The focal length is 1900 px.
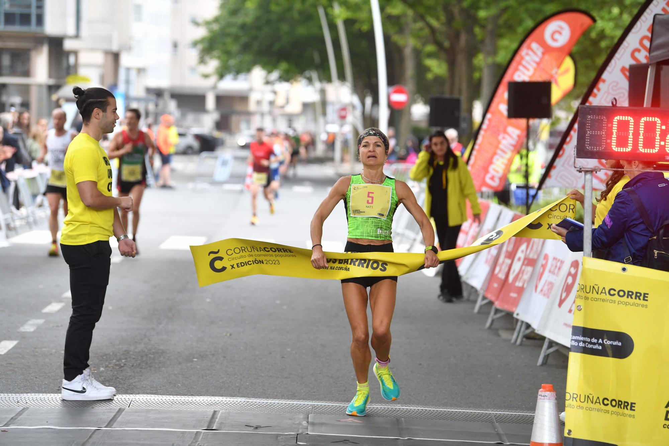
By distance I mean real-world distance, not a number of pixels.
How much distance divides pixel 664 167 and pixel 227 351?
17.7 feet

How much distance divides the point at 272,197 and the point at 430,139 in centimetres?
2171

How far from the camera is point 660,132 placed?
10.8 m

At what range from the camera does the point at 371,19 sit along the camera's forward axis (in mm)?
75250

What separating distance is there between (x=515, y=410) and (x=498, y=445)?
2.04 meters

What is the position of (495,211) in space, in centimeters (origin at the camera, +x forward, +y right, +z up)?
(2289, 194, 14)

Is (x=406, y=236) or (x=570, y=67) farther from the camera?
(x=570, y=67)

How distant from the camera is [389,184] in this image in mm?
12312

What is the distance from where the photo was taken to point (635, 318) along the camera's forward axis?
9.71 m

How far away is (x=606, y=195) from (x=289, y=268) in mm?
2170

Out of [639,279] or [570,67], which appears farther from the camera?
[570,67]

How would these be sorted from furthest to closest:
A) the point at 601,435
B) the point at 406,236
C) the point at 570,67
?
1. the point at 570,67
2. the point at 406,236
3. the point at 601,435

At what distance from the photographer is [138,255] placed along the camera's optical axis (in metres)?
27.7

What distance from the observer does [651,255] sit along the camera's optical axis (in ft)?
34.8

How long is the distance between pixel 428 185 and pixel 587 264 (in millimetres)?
11911

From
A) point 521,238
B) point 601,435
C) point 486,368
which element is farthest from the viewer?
point 521,238

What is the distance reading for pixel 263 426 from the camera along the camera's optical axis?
452 inches

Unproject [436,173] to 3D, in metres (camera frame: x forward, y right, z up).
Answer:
(21.77, 1.16, 0.57)

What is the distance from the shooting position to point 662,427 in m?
9.59

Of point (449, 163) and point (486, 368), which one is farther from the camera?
point (449, 163)

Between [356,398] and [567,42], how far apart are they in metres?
16.3

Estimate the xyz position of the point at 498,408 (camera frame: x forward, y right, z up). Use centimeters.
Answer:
(1325, 114, -129)

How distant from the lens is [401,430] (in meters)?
11.6
